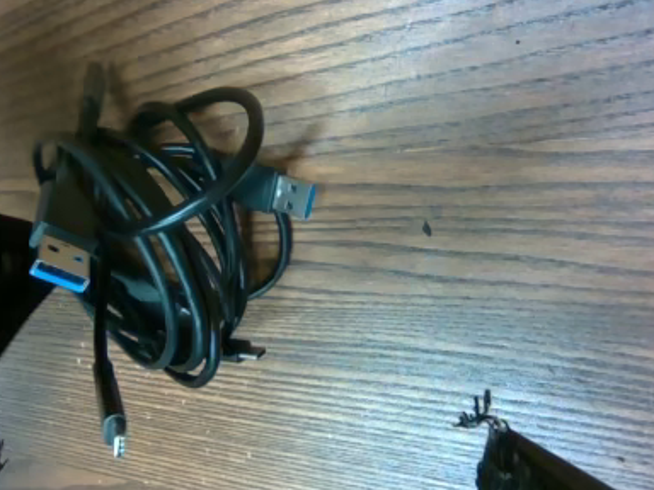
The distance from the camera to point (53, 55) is 22.1cm.
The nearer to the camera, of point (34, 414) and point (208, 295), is point (208, 295).
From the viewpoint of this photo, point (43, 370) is 27.4cm away.
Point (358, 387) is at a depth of 22.5cm.
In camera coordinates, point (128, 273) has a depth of 17.4cm.
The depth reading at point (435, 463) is 22.5cm.
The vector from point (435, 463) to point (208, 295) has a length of 12.0cm.
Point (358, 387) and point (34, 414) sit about 18.9cm from each other.
